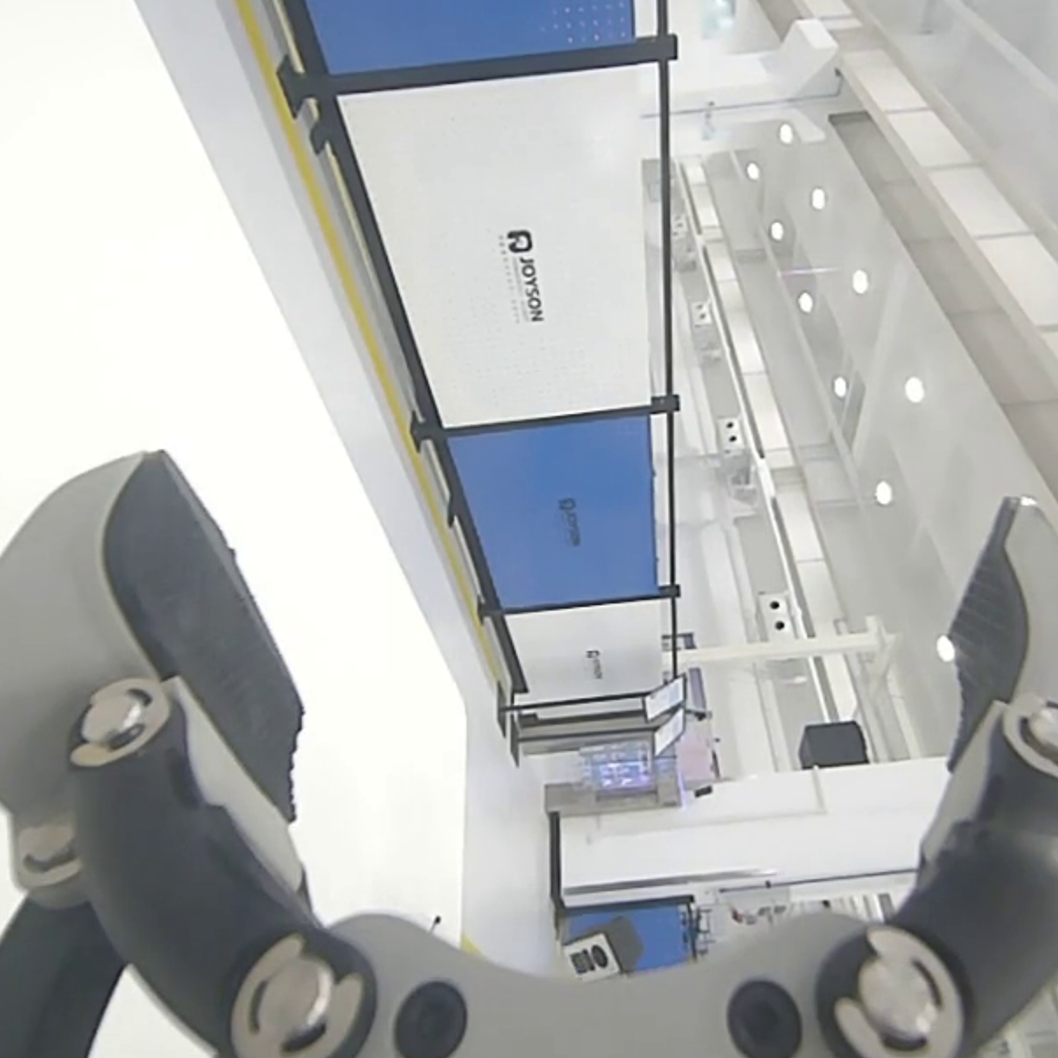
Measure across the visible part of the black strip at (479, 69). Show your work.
True size ~ 104.9 cm
Edges: (300, 90), (678, 46)
Size in pixels = sqrt((678 - 300)**2 + (90 - 46)**2) = 381 px
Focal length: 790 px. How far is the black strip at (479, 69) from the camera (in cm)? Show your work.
Depth = focal length * true size / size in pixels = 790 * 104.9 / 381 = 217.5 cm
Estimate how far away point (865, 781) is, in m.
4.085
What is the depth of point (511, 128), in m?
2.282
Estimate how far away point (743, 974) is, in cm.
6.2
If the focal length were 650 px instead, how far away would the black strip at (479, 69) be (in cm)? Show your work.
Depth = focal length * true size / size in pixels = 650 * 104.9 / 381 = 179.0 cm
